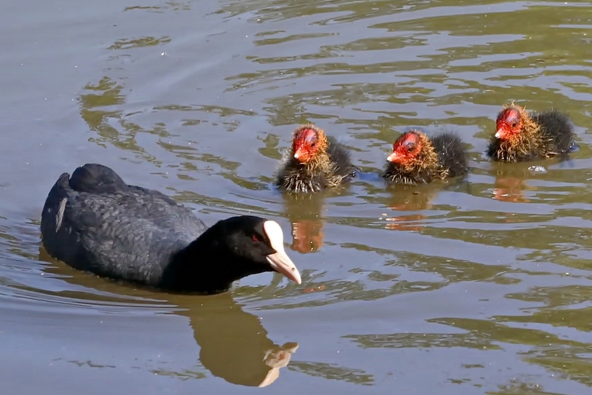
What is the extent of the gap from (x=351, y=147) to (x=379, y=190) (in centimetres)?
138

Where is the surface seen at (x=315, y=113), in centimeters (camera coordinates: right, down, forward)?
(15, -64, 1728)

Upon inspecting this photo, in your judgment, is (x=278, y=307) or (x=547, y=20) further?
(x=547, y=20)

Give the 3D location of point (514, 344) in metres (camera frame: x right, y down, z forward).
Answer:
(0.96, 0.64, 9.90)

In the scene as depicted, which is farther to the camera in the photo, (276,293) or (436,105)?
(436,105)

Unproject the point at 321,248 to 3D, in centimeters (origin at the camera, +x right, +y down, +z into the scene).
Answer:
(14, 29, 1277)

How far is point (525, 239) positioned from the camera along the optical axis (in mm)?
12550

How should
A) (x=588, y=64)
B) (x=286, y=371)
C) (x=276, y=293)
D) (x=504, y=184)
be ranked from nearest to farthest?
(x=286, y=371)
(x=276, y=293)
(x=504, y=184)
(x=588, y=64)

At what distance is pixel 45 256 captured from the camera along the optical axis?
12.9 meters

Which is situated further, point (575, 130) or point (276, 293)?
point (575, 130)

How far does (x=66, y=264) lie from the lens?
12.6 m

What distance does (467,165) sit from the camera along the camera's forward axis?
1547cm

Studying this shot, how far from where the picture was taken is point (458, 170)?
1532 centimetres

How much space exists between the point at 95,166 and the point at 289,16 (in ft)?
25.4

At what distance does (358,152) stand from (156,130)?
1.49 meters

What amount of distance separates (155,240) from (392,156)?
308cm

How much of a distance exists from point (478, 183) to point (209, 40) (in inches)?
198

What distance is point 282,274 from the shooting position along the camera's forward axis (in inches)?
452

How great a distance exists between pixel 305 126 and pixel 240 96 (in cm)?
233

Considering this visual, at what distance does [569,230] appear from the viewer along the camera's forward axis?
12730 millimetres

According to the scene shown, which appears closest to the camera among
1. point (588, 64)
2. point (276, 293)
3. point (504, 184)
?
point (276, 293)

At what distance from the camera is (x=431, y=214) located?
1392 centimetres

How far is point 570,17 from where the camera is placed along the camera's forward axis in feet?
68.2
